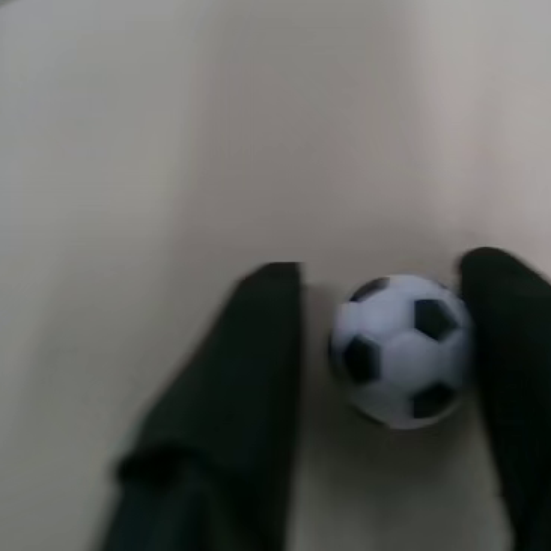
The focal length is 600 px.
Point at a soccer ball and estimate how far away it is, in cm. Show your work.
Location: (402, 350)
Endpoints: (400, 274), (400, 429)
Size in pixels = 429 − 274 = 155 px
Actual size ≈ 2.1 cm
Depth = focal length × actual size ÷ size in pixels = 600 × 2.1 ÷ 155 = 8.1 cm
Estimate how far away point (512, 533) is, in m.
0.07
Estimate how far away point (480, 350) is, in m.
0.08
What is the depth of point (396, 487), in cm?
8.7
